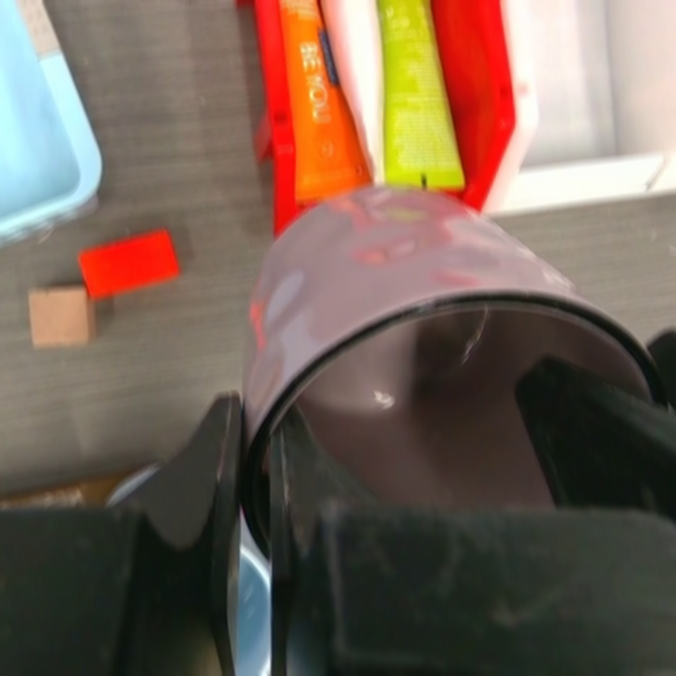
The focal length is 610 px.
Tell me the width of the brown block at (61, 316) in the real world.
3.4 centimeters.
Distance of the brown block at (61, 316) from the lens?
32.7 centimeters.
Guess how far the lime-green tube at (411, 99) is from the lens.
32.4 centimeters.
